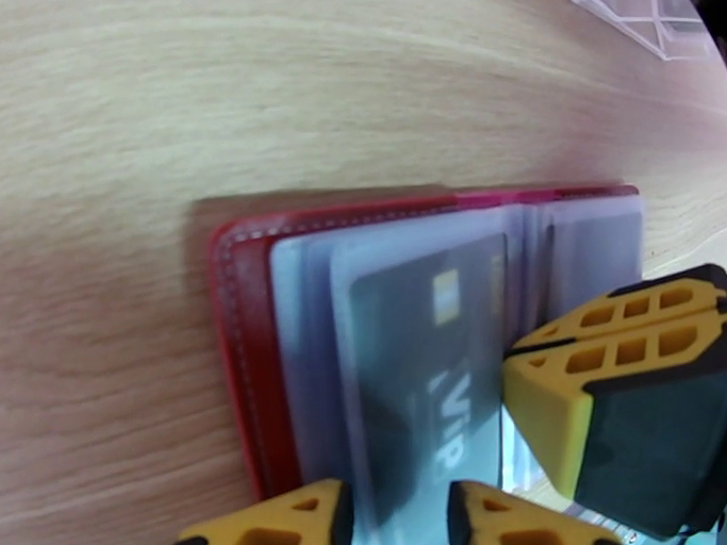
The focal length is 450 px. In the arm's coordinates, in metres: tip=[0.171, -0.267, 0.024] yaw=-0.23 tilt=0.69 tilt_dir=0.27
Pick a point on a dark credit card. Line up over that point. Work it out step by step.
Dark credit card: pixel (422, 372)
Spot straight below the gripper: (380, 480)
Gap right in the picture ≈ 0.012 m
Gap up in the picture ≈ 0.024 m
Picture right, in the arm's axes = (cos(yaw), sin(yaw)) = (cos(-0.23), sin(-0.23)) = (0.974, -0.228)
Picture up, in the arm's axes = (-sin(yaw), cos(yaw)) = (0.228, 0.974)
Move = gap right × picture right + gap up × picture up = 0.012 × (0.974, -0.228) + 0.024 × (0.228, 0.974) = (0.017, 0.021) m
New position = tip + move = (0.171, -0.267) + (0.017, 0.021) = (0.188, -0.246) m
Length of the move = √(0.017² + 0.021²) = 0.027 m
Lined up already (within 0.02 m)? 0.027 ≥ 0.02, so no
